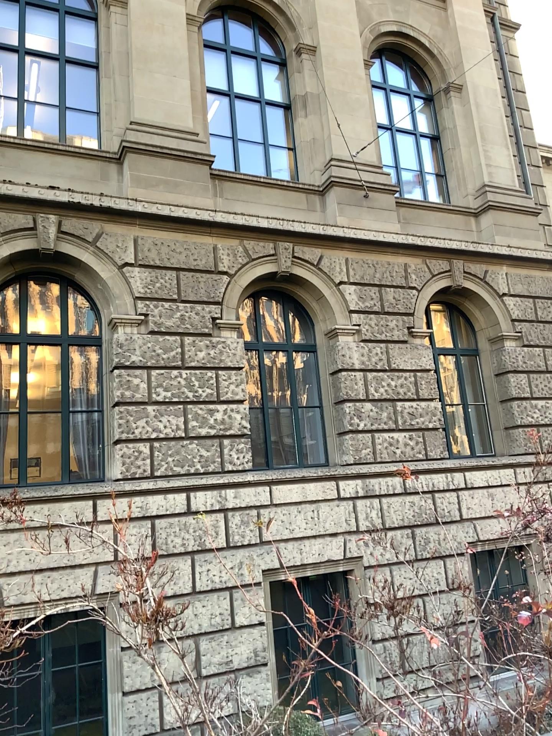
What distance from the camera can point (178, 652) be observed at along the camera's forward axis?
194 cm

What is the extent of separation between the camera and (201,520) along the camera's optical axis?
208 cm

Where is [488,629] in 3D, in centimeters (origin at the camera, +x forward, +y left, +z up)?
(240, -84, -106)

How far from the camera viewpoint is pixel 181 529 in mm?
2027

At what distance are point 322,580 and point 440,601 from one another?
61 cm

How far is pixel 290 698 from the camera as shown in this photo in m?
1.96

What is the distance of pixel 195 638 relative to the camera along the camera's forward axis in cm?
198

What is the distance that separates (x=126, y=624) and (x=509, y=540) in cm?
194

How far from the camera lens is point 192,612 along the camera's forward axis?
6.54 ft

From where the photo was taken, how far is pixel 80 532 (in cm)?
194

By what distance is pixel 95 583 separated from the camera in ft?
6.33

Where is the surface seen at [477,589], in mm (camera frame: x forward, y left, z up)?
(2605, -866, -980)

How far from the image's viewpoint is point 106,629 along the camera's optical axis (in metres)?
1.90

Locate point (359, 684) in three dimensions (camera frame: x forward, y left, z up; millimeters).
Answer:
(1876, -261, -998)
